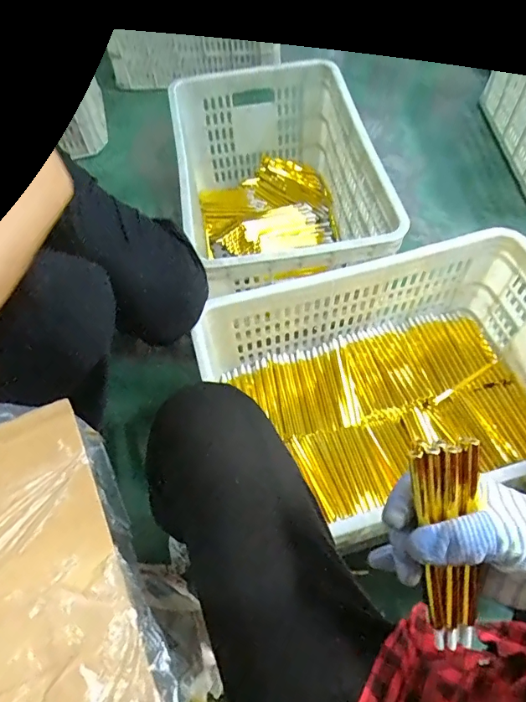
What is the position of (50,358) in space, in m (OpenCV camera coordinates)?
(-0.264, 0.010, 0.583)

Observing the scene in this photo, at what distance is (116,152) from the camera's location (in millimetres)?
1223

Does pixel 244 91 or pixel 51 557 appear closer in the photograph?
pixel 51 557

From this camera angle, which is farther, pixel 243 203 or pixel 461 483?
pixel 243 203

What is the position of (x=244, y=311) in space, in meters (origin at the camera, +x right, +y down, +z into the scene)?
(-0.027, -0.059, 0.691)

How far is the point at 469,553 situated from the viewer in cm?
29.4

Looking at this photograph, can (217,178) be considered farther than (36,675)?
Yes

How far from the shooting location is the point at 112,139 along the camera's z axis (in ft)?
4.031

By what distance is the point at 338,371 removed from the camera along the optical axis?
0.802m

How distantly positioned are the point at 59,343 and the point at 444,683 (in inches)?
20.34

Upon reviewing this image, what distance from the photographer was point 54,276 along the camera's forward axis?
0.539 meters

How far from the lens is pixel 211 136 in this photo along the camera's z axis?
3.438ft

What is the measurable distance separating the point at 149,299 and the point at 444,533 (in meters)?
0.430

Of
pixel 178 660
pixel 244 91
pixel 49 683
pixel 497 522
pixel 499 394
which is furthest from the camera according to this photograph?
pixel 244 91

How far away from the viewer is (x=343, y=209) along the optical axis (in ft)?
3.295

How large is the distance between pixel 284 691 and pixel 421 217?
1020 mm

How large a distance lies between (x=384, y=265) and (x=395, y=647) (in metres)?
0.486

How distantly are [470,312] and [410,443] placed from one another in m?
0.277

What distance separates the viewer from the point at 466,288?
822 mm

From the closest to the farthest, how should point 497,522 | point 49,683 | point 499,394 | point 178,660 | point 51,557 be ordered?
1. point 497,522
2. point 49,683
3. point 51,557
4. point 178,660
5. point 499,394

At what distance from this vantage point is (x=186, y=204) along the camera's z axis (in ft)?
2.549

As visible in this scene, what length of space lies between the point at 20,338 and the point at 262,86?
720mm

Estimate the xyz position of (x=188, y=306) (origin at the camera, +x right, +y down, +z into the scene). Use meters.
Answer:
(-0.095, -0.057, 0.600)
